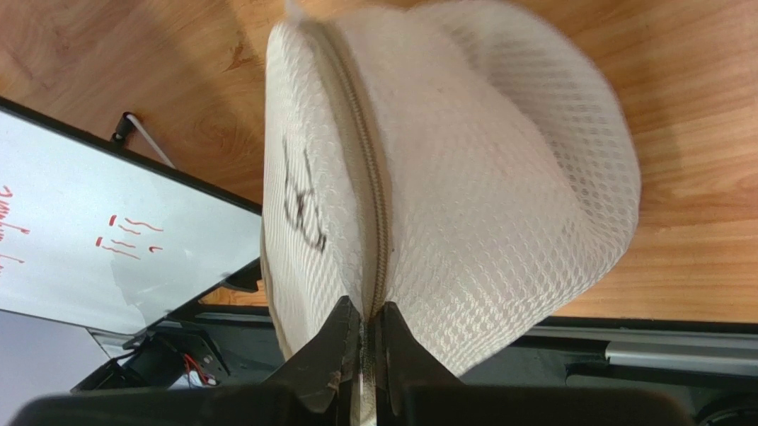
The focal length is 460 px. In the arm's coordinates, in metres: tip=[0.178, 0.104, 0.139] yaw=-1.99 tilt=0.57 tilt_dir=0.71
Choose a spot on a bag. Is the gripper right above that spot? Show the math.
Bag: pixel (477, 180)
Going straight down, the gripper lands at: (494, 156)
Gap right in the picture ~ 0.017 m, after correcting for the viewing angle (in raw pixels, the point is left of the landing spot)
Gap up in the picture ~ 0.030 m, after correcting for the viewing angle (in raw pixels, the point is below the landing spot)
Picture right, in the arm's axes = (cos(yaw), sin(yaw)) = (cos(-1.99), sin(-1.99)) = (-0.407, -0.913)
Picture up, in the arm's axes = (-sin(yaw), cos(yaw)) = (0.913, -0.407)
Move = gap right * picture right + gap up * picture up = 0.017 * (-0.407, -0.913) + 0.030 * (0.913, -0.407) = (0.020, -0.028) m
Target = tip + move = (0.178, 0.104) + (0.020, -0.028) = (0.198, 0.076) m
Distance to move = sqrt(0.020**2 + (-0.028)**2) = 0.034 m
Lined up (within 0.02 m)? 0.034 >= 0.02, so no
